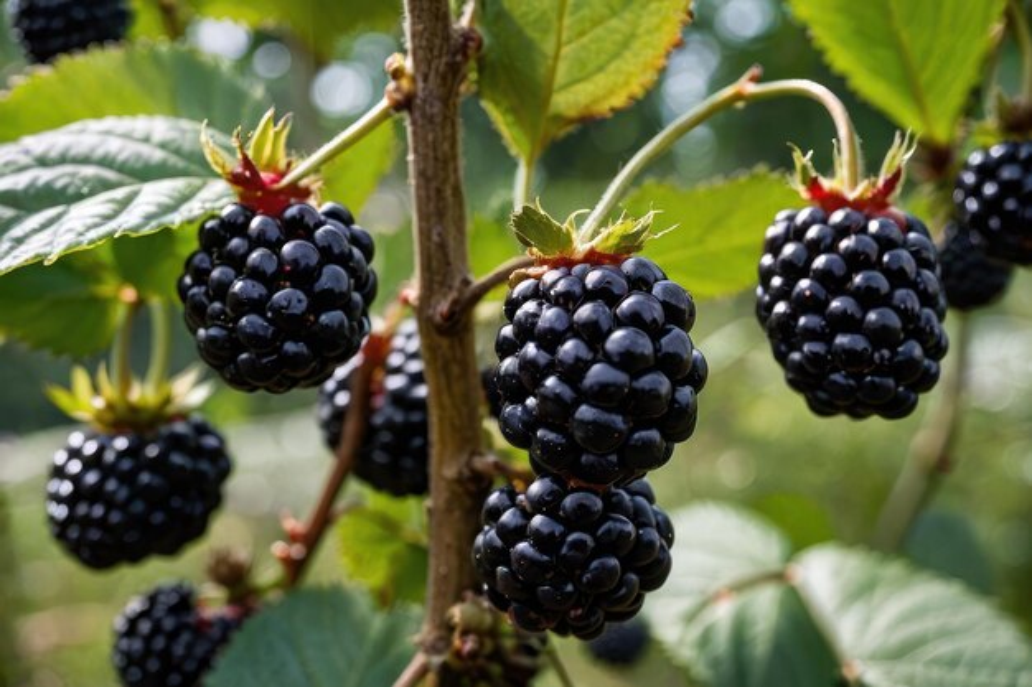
Determine whether the blackberry at <599, 369> is narrower than 10 millimeters. Reply YES or NO.
NO
Which object lies further away from the lens, the berry stem at <719, 106> or the blackberry at <599, 369>?
The berry stem
Longest side of the green sepal at <131, 401> — how long in millimetres?
22 millimeters
